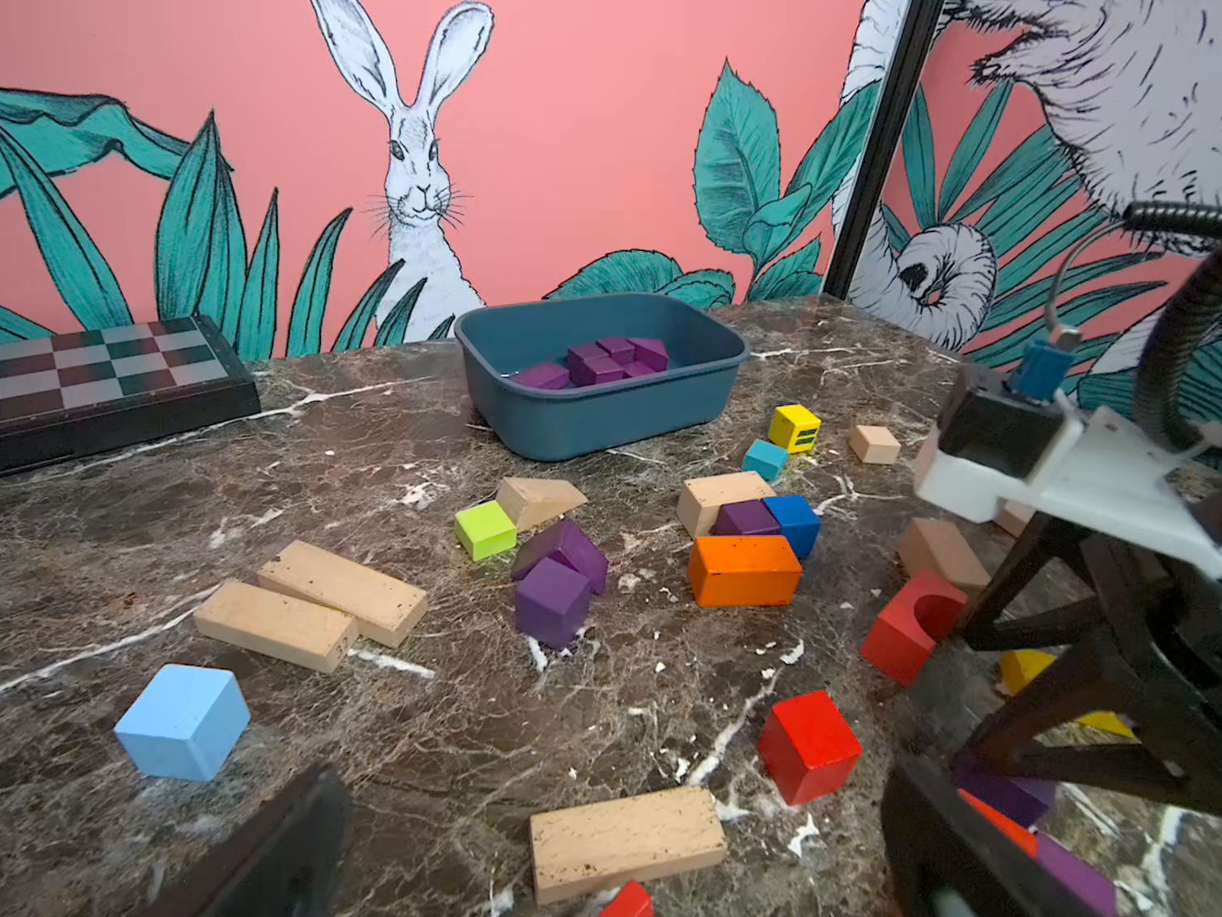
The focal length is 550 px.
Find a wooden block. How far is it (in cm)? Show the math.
Pixel: (649, 835)
Edges: (533, 861), (718, 821)
Size in pixels = sqrt((718 - 533)^2 + (861 - 821)^2) = 189 px
Actual size: about 7.3 cm
Distance = focal length * actual size / size in pixels = 550 * 7.3 / 189 = 21.2 cm
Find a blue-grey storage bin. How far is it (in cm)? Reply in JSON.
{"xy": [568, 423], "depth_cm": 40.8}
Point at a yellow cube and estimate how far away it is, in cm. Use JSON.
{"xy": [796, 423], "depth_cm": 46.1}
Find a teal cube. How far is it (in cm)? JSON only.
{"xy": [764, 458], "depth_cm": 44.0}
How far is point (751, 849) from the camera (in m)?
0.226
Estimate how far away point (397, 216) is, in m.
0.545
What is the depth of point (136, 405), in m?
0.382
